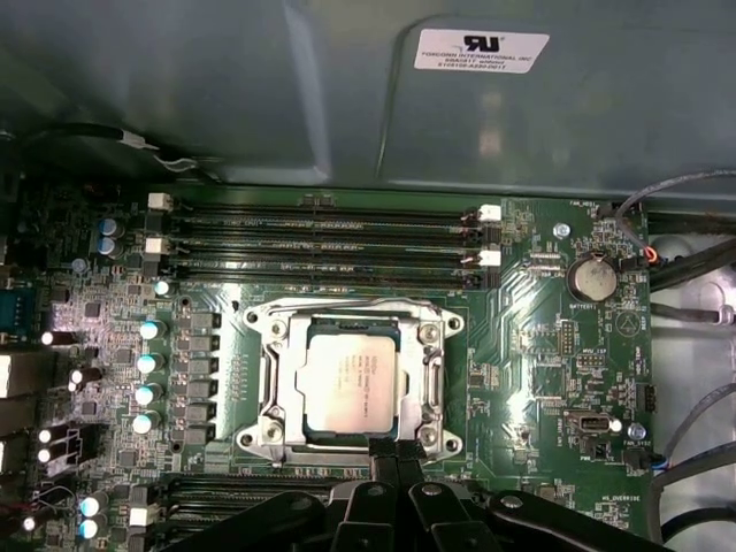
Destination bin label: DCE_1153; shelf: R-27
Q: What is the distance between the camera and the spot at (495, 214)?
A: 7.9 in
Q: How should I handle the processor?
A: Hold it by its edges.
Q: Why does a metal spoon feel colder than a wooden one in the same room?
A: Metal conducts heat away from your hand faster than wood does.
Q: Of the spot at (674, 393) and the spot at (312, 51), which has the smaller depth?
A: The spot at (312, 51)
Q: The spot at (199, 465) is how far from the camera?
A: 8.1 in
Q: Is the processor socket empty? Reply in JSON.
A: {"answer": "no"}
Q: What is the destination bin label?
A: The destination bin label is DCE_1153.
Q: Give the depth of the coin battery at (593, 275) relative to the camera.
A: 8.4 in
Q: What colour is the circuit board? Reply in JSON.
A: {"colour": "green"}
